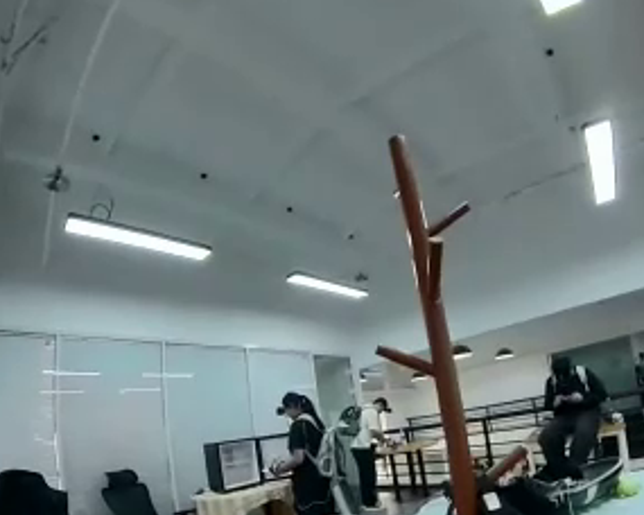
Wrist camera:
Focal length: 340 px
- Is the spot at pixel (570,337) farther from the camera than the spot at pixel (84,502)? Return a boolean.
= true
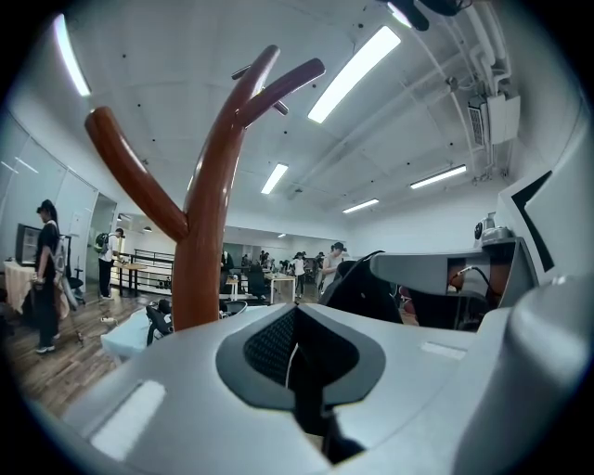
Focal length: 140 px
- Is the spot at pixel (326,132) farther from the camera than the spot at pixel (266,203)? Return a boolean.
= false
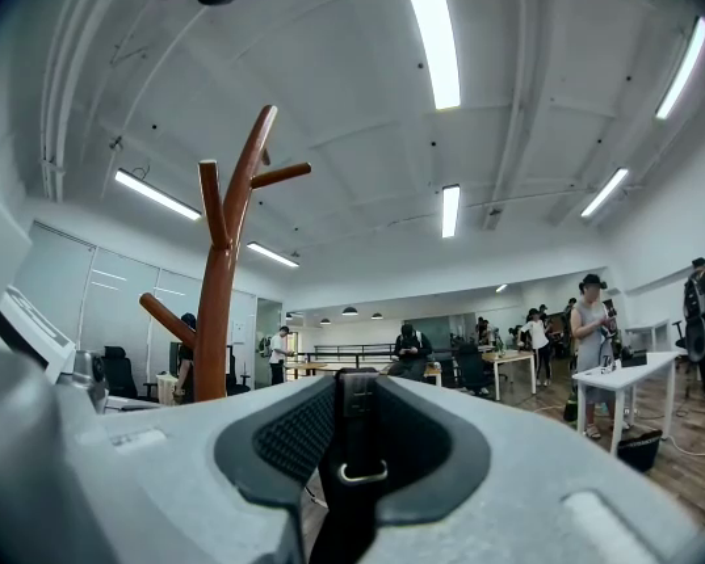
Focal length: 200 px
- Is the spot at pixel (246,371) farther from the camera than the stand at pixel (214,322)? Return a boolean.
= true
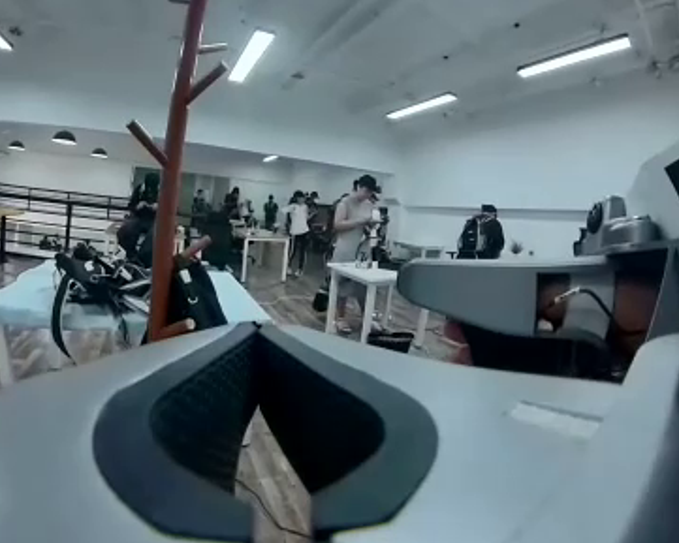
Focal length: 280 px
- Is the spot at pixel (245,70) farther from the camera than the stand at pixel (173,153)? Return a boolean.
= true
